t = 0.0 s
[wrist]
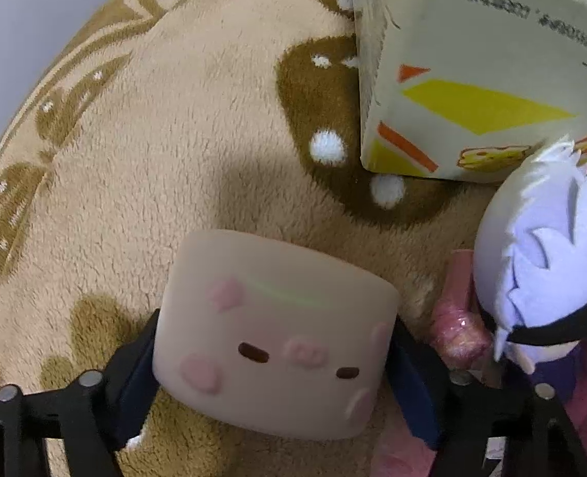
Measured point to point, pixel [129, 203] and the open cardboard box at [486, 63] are 15.7 centimetres apart.
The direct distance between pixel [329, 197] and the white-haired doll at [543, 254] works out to 9.1 centimetres.
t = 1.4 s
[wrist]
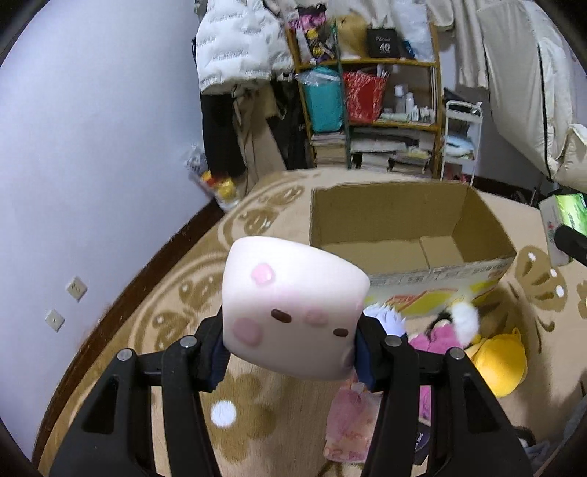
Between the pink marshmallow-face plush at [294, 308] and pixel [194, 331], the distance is 26.9 centimetres.
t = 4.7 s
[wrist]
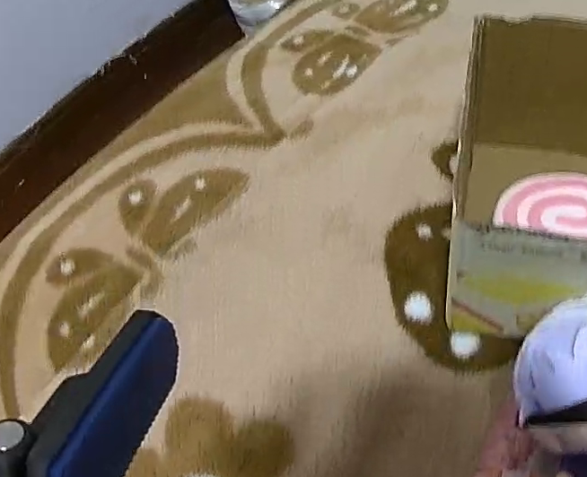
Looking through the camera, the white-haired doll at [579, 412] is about 19.7 centimetres away.
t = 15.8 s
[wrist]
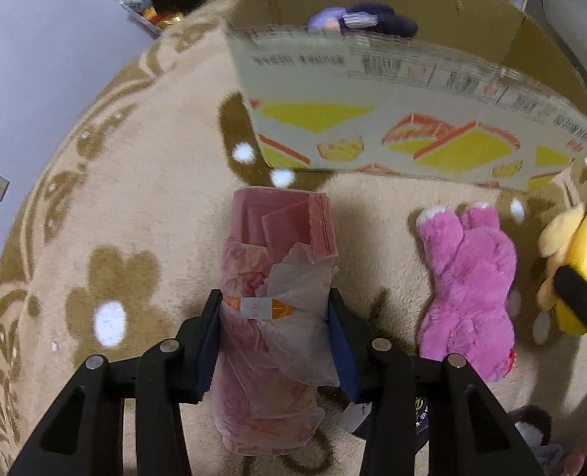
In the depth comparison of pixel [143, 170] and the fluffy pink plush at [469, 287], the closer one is the fluffy pink plush at [469, 287].
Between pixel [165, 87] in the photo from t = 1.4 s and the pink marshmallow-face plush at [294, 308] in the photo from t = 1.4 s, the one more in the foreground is the pink marshmallow-face plush at [294, 308] in the photo from t = 1.4 s.
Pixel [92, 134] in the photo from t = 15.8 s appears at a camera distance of 22.4 centimetres.
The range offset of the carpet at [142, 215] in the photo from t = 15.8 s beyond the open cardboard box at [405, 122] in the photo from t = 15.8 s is 6.0 centimetres.
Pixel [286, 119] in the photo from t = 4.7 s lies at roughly 43.9 centimetres from the camera.
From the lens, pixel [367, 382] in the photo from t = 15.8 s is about 6.5 centimetres away.
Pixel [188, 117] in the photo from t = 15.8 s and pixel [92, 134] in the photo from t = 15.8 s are 15.0 centimetres apart.
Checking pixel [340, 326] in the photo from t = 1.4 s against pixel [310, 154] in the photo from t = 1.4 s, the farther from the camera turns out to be pixel [310, 154] in the photo from t = 1.4 s.
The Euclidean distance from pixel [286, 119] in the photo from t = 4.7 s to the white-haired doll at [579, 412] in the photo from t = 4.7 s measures 31.9 centimetres.
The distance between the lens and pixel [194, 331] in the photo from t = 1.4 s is 28.4 centimetres.
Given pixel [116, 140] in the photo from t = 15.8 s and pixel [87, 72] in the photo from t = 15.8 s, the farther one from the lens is pixel [87, 72] in the photo from t = 15.8 s.
